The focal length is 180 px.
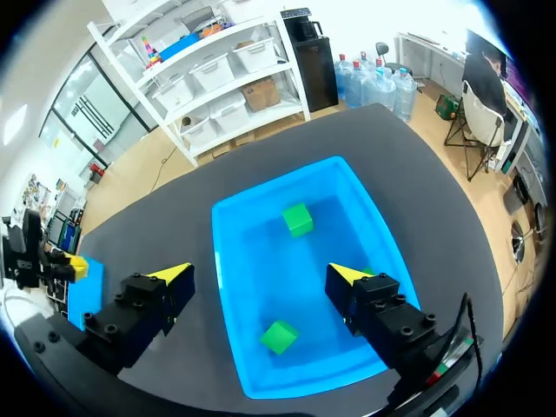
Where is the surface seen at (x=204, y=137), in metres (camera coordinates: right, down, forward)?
(-0.527, -0.551, 1.413)

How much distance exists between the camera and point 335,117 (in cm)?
34.1

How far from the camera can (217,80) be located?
1.057 metres

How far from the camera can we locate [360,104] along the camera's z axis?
1.182 metres

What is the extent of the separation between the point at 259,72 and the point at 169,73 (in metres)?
0.901

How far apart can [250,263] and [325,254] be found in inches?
3.83

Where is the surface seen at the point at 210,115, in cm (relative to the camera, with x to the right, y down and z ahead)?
(-44.8, -68.9, 128.7)

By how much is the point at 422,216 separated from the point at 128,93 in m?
3.675

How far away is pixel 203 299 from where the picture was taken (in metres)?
0.235

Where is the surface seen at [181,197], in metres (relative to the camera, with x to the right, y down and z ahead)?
(-0.184, -0.012, 0.363)

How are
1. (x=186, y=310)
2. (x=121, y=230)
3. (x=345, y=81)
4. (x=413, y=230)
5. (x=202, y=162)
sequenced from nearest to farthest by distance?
(x=413, y=230) < (x=186, y=310) < (x=121, y=230) < (x=345, y=81) < (x=202, y=162)

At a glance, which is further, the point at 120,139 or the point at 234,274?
the point at 120,139

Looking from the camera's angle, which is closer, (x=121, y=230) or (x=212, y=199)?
(x=212, y=199)

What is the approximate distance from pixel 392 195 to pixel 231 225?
0.232 metres

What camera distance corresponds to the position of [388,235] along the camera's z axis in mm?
137

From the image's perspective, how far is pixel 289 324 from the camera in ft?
0.595

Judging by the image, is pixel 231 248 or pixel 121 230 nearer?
pixel 231 248

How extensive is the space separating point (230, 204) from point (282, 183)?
0.065 m

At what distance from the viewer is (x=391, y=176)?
23.5 centimetres

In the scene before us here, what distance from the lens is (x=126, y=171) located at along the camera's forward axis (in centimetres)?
224.9

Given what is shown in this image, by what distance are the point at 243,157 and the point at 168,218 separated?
0.660 feet

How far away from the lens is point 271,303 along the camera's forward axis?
200mm

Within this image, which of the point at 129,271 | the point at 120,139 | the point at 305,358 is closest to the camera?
the point at 305,358
